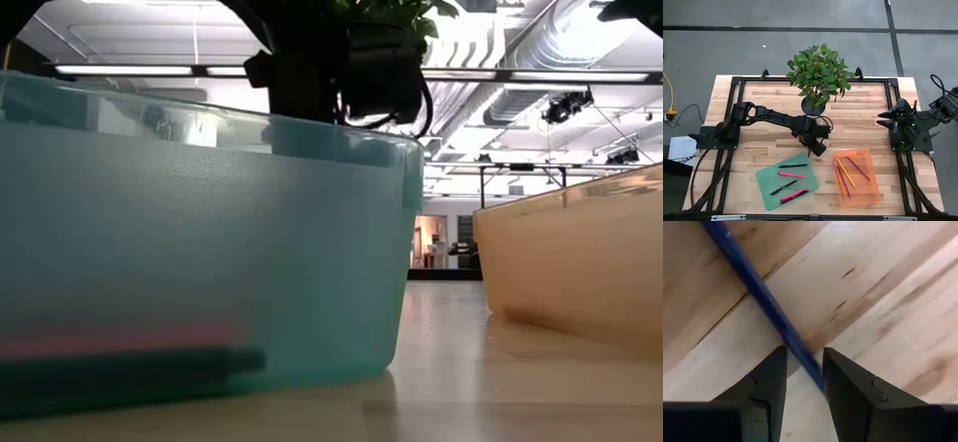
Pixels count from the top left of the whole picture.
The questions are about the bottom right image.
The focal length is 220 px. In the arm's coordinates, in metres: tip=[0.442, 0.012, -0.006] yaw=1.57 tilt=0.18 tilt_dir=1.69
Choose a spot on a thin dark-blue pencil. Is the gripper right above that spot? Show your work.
Thin dark-blue pencil: pixel (745, 269)
Going straight down, the gripper lands at: (808, 358)
Error right in the image ≈ -0.027 m
Error up in the image ≈ 0.044 m
Image right, in the arm's axes = (cos(yaw), sin(yaw)) = (cos(1.57), sin(1.57)) = (0.001, 1.000)
Image up, in the arm's axes = (-sin(yaw), cos(yaw)) = (-1.000, 0.001)
Move = error right × image right + error up × image up = -0.027 × (0.001, 1.000) + 0.044 × (-1.000, 0.001) = (-0.044, -0.027) m
Target = tip + move = (0.442, 0.012) + (-0.044, -0.027) = (0.398, -0.015) m
Distance to move = √((-0.044)² + (-0.027)²) = 0.052 m
Lined up (within 0.02 m)? 0.052 ≥ 0.02, so no
